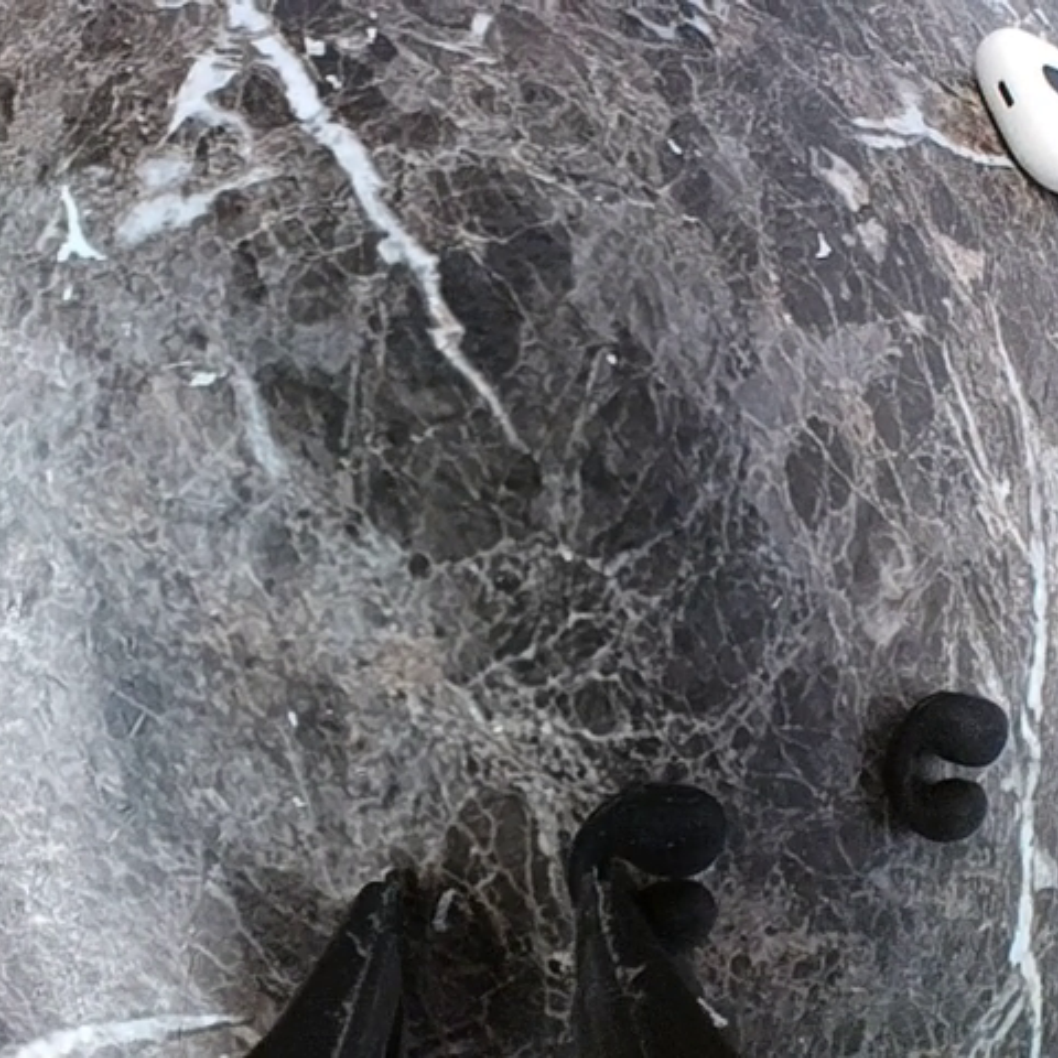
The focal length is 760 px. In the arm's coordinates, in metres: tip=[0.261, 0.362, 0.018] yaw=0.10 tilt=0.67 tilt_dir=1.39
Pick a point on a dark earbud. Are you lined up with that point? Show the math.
Dark earbud: at (962, 728)
Where the gripper would land if it went straight down: (480, 901)
Error right in the picture ~ 0.080 m
Error up in the picture ~ 0.021 m
Picture right, in the arm's axes = (cos(yaw), sin(yaw)) = (cos(0.10), sin(0.10)) = (0.995, 0.100)
Picture up, in the arm's axes = (-sin(yaw), cos(yaw)) = (-0.100, 0.995)
Move = error right * picture right + error up * picture up = 0.080 * (0.995, 0.100) + 0.021 * (-0.100, 0.995) = (0.077, 0.029) m
Target = tip + move = (0.261, 0.362) + (0.077, 0.029) = (0.338, 0.391) m
Distance to move = sqrt(0.077**2 + 0.029**2) = 0.082 m
Lined up (within 0.02 m)? 0.082 >= 0.02, so no
